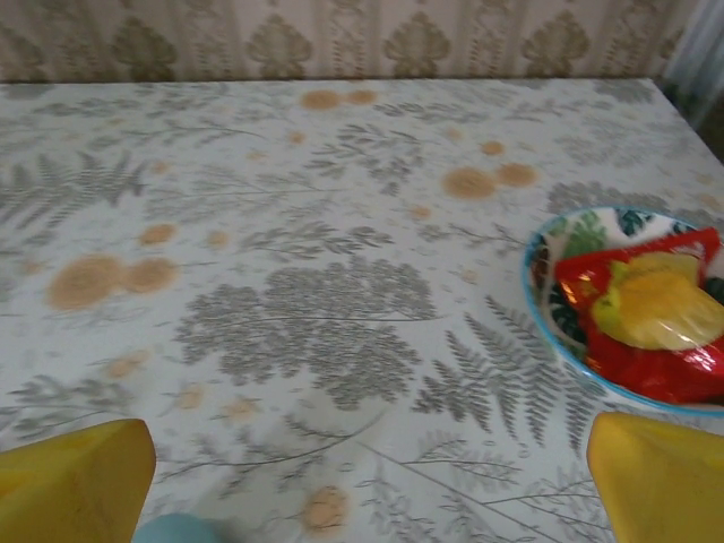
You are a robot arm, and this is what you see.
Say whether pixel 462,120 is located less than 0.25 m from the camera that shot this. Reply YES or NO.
NO
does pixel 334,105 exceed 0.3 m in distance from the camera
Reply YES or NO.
YES
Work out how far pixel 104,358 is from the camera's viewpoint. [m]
0.252 m
